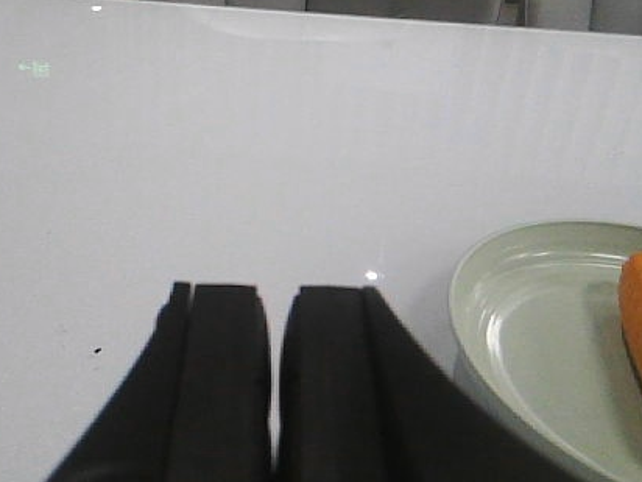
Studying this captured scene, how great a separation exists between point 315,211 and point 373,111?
0.564 feet

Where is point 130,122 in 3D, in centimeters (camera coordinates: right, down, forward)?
(-14.6, -9.0, 57.2)

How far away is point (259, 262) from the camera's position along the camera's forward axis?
433 mm

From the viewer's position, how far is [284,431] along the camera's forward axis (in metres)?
0.087

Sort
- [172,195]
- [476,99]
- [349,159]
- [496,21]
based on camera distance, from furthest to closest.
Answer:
[496,21] → [476,99] → [349,159] → [172,195]

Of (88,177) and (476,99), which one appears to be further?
(476,99)

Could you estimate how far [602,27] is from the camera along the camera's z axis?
3.686ft

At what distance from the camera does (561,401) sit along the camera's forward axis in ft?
1.149

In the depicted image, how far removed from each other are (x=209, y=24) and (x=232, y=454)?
2.490ft

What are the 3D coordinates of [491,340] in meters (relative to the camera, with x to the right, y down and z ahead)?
(0.080, 0.046, 0.375)

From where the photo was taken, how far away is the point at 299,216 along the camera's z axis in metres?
0.477

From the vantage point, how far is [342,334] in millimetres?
101

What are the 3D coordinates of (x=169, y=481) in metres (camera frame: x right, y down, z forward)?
(-0.014, 0.023, 0.075)

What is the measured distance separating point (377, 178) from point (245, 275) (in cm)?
14.7

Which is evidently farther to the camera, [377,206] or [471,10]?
[471,10]

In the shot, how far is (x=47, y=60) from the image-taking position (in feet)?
2.183

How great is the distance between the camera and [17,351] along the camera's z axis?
357mm

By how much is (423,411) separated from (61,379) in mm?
295

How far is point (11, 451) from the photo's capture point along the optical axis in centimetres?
31.0

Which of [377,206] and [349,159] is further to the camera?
[349,159]

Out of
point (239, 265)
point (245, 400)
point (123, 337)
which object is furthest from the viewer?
point (239, 265)

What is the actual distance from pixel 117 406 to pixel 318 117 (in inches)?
21.13

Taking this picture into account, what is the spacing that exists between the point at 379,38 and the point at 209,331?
72.9cm
